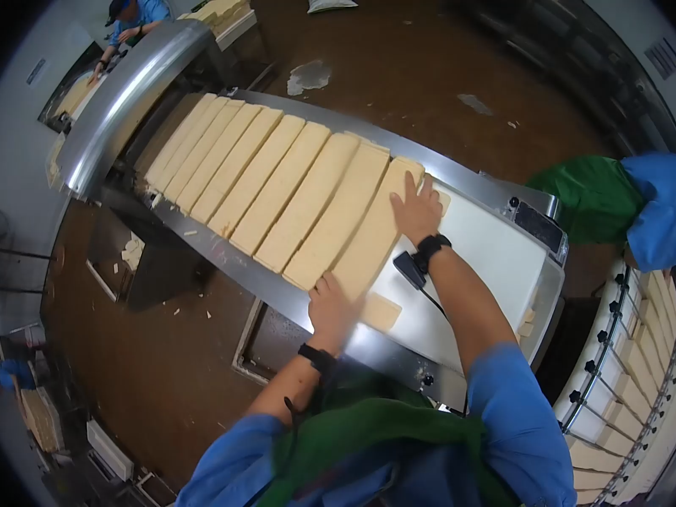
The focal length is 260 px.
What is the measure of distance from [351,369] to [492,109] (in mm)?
2622

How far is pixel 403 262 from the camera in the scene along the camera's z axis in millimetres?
457

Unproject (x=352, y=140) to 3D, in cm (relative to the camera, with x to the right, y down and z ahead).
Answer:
(3.3, -27.4, 59.2)

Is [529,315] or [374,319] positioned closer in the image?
[374,319]

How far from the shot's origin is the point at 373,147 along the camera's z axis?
581 mm

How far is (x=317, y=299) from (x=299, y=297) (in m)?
0.09

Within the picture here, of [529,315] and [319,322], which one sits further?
[529,315]

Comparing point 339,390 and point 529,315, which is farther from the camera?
point 529,315

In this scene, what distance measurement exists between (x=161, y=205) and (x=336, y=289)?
0.68 m

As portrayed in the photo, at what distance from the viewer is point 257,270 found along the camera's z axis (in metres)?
0.61

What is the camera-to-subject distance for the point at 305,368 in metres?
0.40

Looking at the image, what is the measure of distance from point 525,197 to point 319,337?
634mm

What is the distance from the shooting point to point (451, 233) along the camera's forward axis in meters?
0.57

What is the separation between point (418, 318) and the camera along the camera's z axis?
1.746ft

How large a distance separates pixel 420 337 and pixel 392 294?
0.11 m

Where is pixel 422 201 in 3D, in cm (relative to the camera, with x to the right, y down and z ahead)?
(16.9, -10.5, 49.7)

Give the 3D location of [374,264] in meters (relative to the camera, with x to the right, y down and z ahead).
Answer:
(0.074, 0.022, 0.522)

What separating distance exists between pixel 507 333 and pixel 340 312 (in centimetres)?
30.8

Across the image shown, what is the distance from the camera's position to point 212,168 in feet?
2.16

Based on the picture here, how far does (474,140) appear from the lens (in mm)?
1786

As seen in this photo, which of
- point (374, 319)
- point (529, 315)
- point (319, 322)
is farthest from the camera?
point (529, 315)

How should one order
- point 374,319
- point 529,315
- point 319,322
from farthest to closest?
point 529,315
point 374,319
point 319,322

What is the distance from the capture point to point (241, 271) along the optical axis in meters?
0.62
